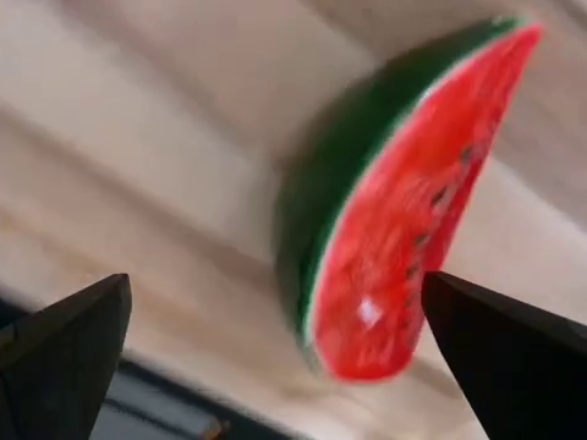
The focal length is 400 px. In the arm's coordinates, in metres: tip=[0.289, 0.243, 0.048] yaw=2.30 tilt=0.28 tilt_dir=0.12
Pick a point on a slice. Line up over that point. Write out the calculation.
Slice: at (398, 232)
Spot straight below the gripper: (295, 194)
Offset right in the image ≈ 0.038 m
Offset up in the image ≈ -0.007 m
Image right, in the arm's axes = (cos(yaw), sin(yaw)) = (cos(2.30), sin(2.30)) = (-0.666, 0.746)
Image up, in the arm's axes = (-sin(yaw), cos(yaw)) = (-0.746, -0.666)
Move = offset right × image right + offset up × image up = 0.038 × (-0.666, 0.746) + (-0.007) × (-0.746, -0.666) = (-0.020, 0.033) m
Target = tip + move = (0.289, 0.243) + (-0.020, 0.033) = (0.269, 0.276) m
Length of the move = √((-0.020)² + 0.033²) = 0.039 m
Already lined up (within 0.02 m)? 0.039 ≥ 0.02, so no
